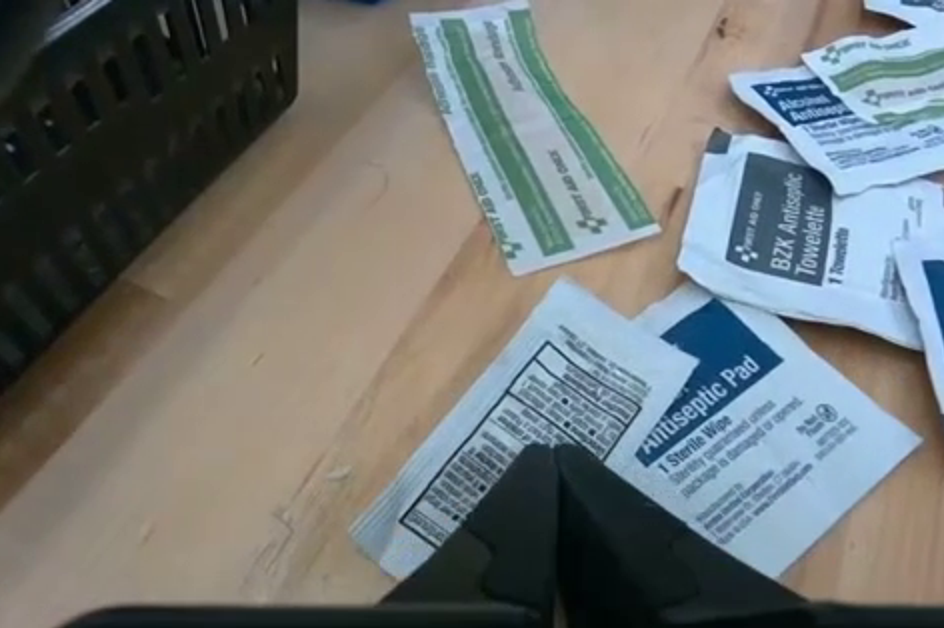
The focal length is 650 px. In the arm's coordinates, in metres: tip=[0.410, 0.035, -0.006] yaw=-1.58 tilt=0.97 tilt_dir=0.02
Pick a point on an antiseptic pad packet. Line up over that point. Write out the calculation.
Antiseptic pad packet: at (755, 433)
Spot straight below the gripper: (555, 485)
Gap right in the picture ≈ 0.037 m
Gap up in the picture ≈ 0.009 m
Picture right, in the arm's axes = (cos(yaw), sin(yaw)) = (cos(-1.58), sin(-1.58)) = (-0.009, -1.000)
Picture up, in the arm's axes = (-sin(yaw), cos(yaw)) = (1.000, -0.009)
Move = gap right × picture right + gap up × picture up = 0.037 × (-0.009, -1.000) + 0.009 × (1.000, -0.009) = (0.009, -0.037) m
Target = tip + move = (0.410, 0.035) + (0.009, -0.037) = (0.419, -0.002) m
Distance to move = √(0.009² + (-0.037)²) = 0.038 m
Already lined up (within 0.02 m)? 0.038 ≥ 0.02, so no
